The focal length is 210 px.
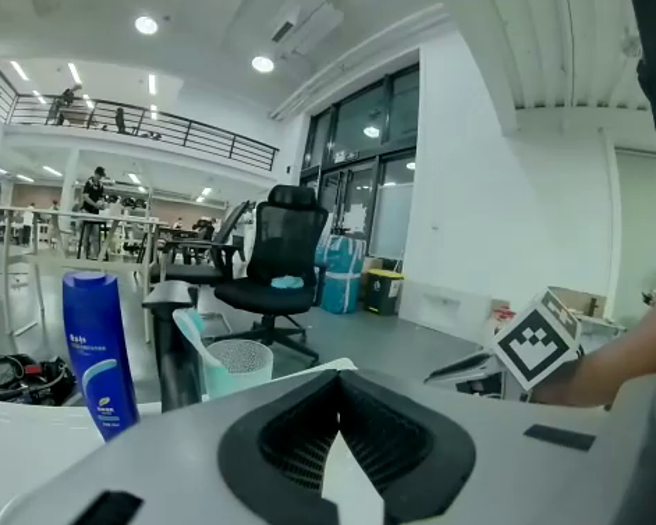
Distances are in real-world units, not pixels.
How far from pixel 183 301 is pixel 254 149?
20.351 feet

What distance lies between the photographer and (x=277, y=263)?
137.0cm

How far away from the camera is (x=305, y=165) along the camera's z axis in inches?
203.73

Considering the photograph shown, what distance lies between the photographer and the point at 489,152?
1.863 meters

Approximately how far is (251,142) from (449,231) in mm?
5314

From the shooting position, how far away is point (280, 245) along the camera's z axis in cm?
139.2

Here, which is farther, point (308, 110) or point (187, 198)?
point (187, 198)

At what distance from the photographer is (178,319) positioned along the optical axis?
134mm

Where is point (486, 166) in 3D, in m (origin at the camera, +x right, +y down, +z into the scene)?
(1.765, -1.094, 1.898)

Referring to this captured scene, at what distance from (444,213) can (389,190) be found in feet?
4.217

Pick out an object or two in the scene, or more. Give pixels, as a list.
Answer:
- blue bottle (99, 351)

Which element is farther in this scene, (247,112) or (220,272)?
(247,112)

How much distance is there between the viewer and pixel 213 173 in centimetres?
444.3

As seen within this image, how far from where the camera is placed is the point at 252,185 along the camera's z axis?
5300mm

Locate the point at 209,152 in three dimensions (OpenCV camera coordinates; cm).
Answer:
(-278.2, -259.5, 428.7)

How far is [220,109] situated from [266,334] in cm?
581.0

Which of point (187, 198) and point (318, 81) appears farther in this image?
point (187, 198)

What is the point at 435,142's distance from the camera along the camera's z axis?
7.817 ft
